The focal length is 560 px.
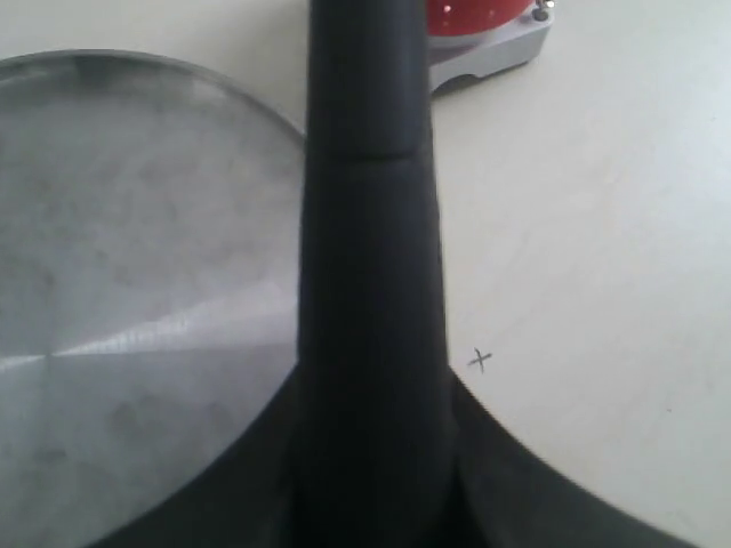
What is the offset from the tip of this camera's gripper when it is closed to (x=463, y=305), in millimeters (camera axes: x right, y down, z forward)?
(38, -9, 107)

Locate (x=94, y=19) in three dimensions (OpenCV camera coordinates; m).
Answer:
(-0.132, -0.112, 0.279)

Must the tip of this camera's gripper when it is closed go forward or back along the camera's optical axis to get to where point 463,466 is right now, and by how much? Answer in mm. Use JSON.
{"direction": "back", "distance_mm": 45}

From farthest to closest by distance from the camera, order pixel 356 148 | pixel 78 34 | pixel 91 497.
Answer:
pixel 78 34, pixel 91 497, pixel 356 148

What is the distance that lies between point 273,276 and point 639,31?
211 millimetres

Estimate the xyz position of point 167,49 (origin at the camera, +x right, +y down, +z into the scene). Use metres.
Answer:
(-0.094, -0.096, 0.272)

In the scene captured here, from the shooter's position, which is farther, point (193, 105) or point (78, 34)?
point (78, 34)

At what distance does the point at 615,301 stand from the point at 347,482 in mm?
188

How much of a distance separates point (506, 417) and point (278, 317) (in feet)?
0.31

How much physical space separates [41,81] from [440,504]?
0.26 metres

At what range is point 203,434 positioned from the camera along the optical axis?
20.8 centimetres

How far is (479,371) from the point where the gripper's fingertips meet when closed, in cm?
10.7

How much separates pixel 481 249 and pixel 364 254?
0.574 ft

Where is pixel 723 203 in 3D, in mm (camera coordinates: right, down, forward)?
(153, -19, 242)

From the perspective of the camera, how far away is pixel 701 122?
256mm

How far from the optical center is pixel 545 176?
0.809ft

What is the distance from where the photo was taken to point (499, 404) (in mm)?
212

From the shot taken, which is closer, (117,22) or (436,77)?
(436,77)

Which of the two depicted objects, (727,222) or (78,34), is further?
(78,34)

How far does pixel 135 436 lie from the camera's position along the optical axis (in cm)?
20.7

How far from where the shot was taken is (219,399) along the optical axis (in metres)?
0.21

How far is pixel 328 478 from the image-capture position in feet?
0.23

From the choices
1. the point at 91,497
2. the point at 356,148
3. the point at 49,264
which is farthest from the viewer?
the point at 49,264

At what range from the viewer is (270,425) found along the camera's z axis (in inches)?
3.27

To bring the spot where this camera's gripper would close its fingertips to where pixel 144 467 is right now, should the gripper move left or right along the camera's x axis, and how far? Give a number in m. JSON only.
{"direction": "left", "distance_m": 0.080}

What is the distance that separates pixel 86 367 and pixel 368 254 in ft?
0.62

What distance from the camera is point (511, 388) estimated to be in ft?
0.70
